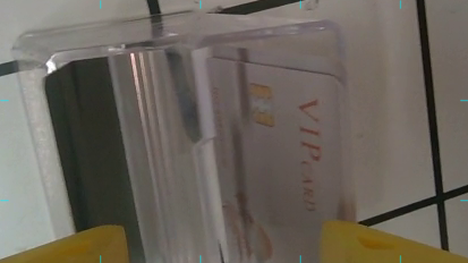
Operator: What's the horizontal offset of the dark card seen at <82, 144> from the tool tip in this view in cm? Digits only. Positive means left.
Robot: +5
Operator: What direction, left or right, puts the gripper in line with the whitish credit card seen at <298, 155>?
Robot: right
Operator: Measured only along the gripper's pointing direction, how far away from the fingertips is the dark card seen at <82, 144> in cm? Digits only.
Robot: 6
